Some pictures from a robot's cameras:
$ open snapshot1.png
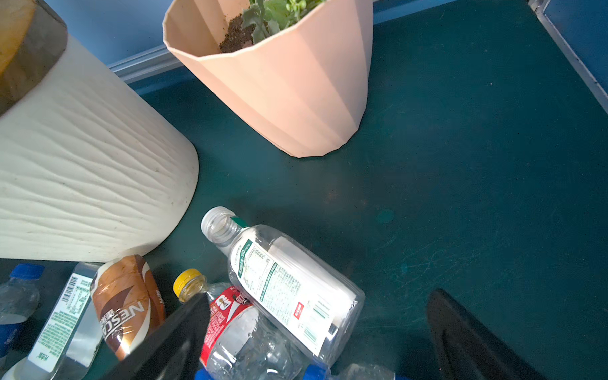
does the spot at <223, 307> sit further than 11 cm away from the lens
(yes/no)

Yes

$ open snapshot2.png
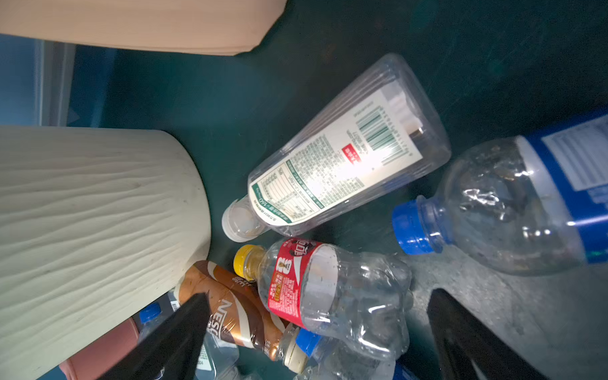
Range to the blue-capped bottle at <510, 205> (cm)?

9.2

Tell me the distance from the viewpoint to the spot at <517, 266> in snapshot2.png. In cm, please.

9.9

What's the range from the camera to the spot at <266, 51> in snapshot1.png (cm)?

14.9

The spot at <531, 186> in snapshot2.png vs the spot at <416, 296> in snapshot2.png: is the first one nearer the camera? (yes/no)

Yes

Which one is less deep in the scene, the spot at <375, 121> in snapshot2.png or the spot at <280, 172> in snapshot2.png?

spot at <375, 121> in snapshot2.png

